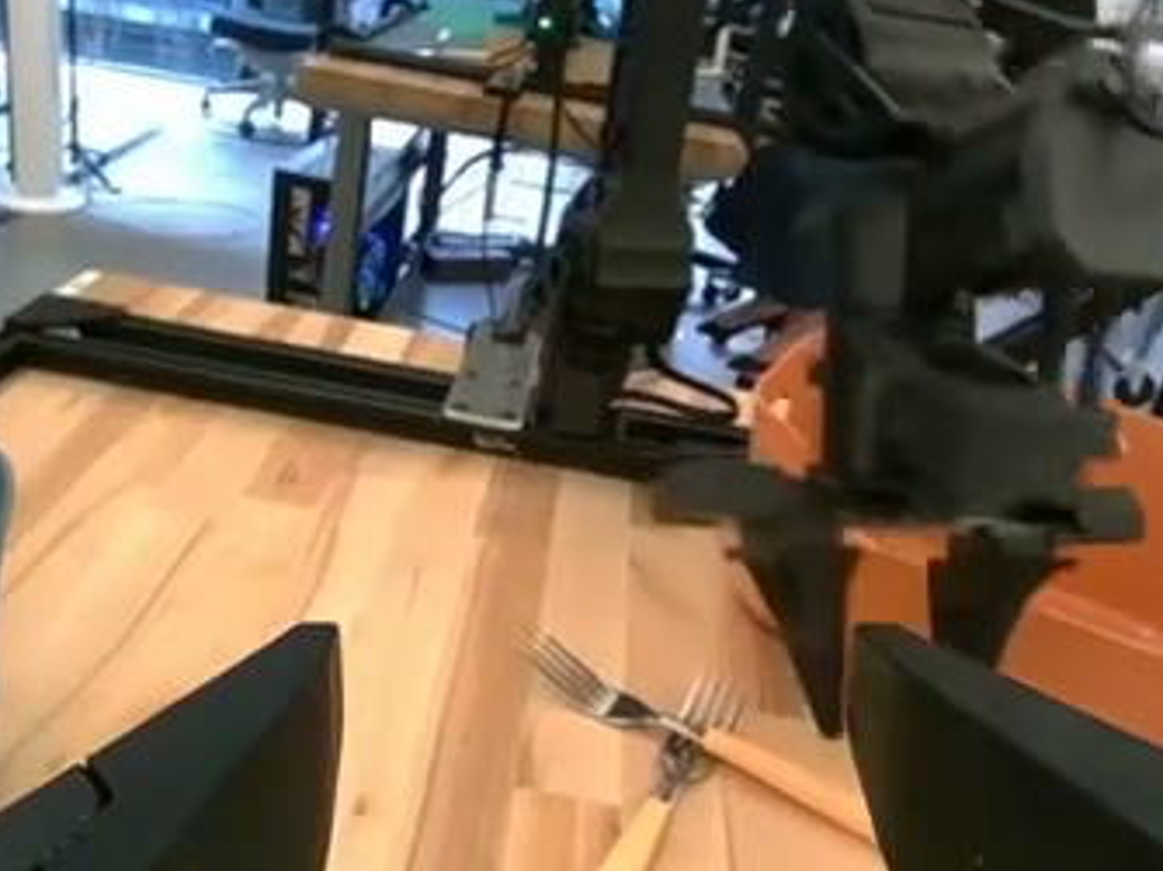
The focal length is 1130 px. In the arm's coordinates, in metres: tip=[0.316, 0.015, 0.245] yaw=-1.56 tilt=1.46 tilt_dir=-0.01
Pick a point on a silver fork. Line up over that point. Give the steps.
Silver fork: at (602, 699)
Going straight down, the gripper lands: below the picture
Gap right in the picture ≈ 0.079 m
Gap up in the picture ≈ 0.326 m
Picture right, in the arm's axes = (cos(yaw), sin(yaw)) = (cos(-1.56), sin(-1.56)) = (0.011, -1.000)
Picture up, in the arm's axes = (-sin(yaw), cos(yaw)) = (1.000, 0.011)
Move = gap right · picture right + gap up · picture up = 0.079 · (0.011, -1.000) + 0.326 · (1.000, 0.011) = (0.327, -0.075) m
New position = tip + move = (0.316, 0.015) + (0.327, -0.075) = (0.643, -0.060) m
Distance to move = √(0.327² + (-0.075)²) = 0.335 m
Lined up before moving (within 0.02 m)? 0.335 ≥ 0.02, so no
